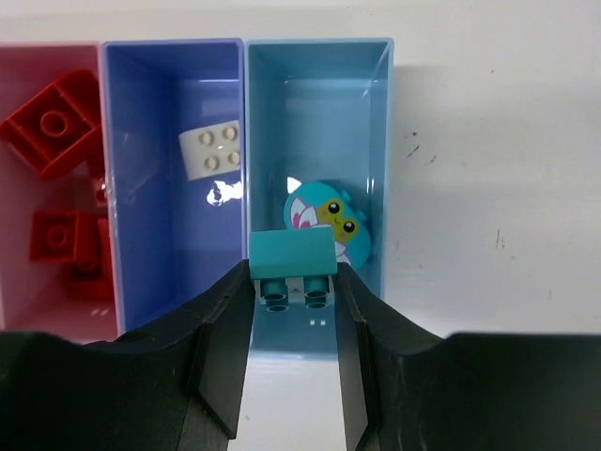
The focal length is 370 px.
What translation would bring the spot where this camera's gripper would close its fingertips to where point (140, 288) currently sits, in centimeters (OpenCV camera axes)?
(-9.7, 2.1, 7.6)

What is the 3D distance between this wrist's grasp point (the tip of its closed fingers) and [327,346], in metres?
0.078

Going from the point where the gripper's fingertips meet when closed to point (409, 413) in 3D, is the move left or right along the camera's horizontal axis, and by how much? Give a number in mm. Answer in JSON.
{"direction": "right", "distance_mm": 19}

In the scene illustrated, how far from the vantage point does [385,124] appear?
187 mm

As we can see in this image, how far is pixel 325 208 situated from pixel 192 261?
0.369ft

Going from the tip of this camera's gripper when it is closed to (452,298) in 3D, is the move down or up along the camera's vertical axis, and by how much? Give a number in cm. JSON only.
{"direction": "down", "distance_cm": 3.5}

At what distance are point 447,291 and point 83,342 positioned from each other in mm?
235

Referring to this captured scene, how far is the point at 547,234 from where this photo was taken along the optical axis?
0.834ft

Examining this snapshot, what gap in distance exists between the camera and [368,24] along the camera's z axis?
245 millimetres

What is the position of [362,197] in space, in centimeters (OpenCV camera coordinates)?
(3.7, -1.7, 25.6)

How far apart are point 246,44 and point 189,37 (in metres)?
0.098

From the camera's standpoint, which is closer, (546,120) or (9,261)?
(9,261)

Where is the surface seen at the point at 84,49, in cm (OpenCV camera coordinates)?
(-11.9, -9.2, 19.3)

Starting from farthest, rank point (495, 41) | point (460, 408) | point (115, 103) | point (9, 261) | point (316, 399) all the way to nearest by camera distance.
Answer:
point (316, 399), point (495, 41), point (9, 261), point (115, 103), point (460, 408)

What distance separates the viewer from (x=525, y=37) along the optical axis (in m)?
0.239

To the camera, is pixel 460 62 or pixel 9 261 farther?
pixel 460 62

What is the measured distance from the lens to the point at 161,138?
0.811 ft

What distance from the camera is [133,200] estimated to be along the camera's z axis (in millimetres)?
216

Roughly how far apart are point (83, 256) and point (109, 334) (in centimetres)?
5.5

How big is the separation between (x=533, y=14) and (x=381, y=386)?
28.0 centimetres

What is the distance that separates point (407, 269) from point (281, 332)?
10.2 centimetres

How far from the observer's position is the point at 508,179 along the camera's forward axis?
25.1 cm

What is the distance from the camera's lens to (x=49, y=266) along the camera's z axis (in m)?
0.246

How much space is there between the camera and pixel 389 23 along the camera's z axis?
244 millimetres

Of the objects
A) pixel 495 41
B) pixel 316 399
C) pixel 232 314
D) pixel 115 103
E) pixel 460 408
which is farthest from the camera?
pixel 316 399

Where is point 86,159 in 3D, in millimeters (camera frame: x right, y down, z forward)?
(-148, -42, 244)

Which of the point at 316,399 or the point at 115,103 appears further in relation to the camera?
the point at 316,399
